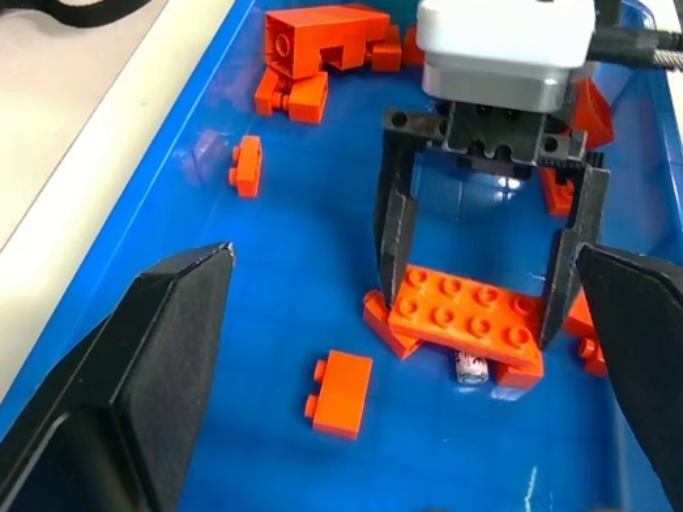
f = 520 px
Question: What's the depth to the spot at (439, 466)? In centimetres, please.
Answer: 20.0 cm

Question: Is the spot at (208, 196) less than 12 cm away from where the picture was taken?
Answer: nope

Question: How much is the distance from the spot at (556, 273) to the spot at (564, 145)? In centimetres, please.
Answer: 4.8 cm

Question: distance camera the spot at (317, 485)
In centimetres, please.
Answer: 19.6 cm

Question: Find the depth of the spot at (338, 240). In centimetres, please.
Answer: 25.1 cm

Question: Tell me the distance between the spot at (99, 84) and the spot at (208, 196). In centimetres, please.
Answer: 13.0 cm

Question: which of the spot at (99, 84) and the spot at (556, 273) does the camera see from farther away
Answer: the spot at (99, 84)

Question: Give me the range from the camera to the spot at (564, 145). In centimetres, please.
Answer: 18.1 cm

